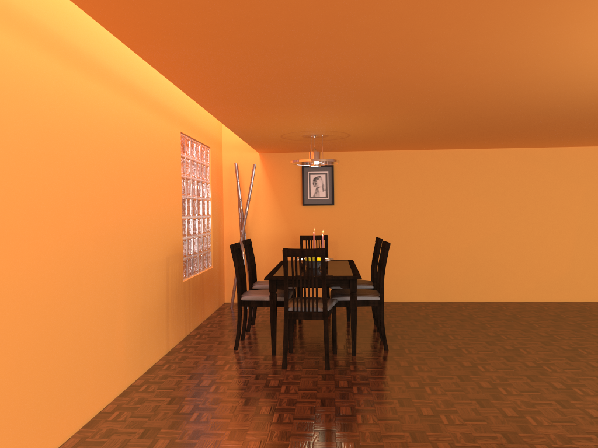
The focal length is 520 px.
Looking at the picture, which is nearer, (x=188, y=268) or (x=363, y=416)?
(x=363, y=416)

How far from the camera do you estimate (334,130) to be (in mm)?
4307

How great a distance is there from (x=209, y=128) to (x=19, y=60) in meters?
3.27

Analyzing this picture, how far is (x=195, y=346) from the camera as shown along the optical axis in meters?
4.03

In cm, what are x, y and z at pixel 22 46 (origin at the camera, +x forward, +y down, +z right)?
(208, -71, -111)

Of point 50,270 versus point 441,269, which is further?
point 441,269

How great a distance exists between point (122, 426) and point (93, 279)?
0.75 meters

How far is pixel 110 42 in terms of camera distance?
2.92m

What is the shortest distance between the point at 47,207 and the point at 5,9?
0.80 m

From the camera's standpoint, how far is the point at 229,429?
2492mm

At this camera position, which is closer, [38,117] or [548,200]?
[38,117]

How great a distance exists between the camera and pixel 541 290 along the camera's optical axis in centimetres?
577

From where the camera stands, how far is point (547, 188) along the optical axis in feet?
18.8

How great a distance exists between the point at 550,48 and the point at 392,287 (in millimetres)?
3965

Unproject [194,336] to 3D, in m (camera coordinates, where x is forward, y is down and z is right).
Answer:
(4.37, 0.95, -0.88)

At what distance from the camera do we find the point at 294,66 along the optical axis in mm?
2400

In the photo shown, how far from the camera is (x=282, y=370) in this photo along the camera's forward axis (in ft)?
11.1

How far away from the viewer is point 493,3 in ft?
5.54

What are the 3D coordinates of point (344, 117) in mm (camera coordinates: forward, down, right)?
(3720, -766, 329)

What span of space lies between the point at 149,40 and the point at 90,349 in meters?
1.56

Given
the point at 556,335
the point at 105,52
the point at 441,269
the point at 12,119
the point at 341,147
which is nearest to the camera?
the point at 12,119

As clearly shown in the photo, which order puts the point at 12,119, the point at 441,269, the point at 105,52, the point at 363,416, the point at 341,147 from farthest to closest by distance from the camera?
the point at 441,269
the point at 341,147
the point at 105,52
the point at 363,416
the point at 12,119

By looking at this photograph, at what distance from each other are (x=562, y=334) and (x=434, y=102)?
2.35 meters
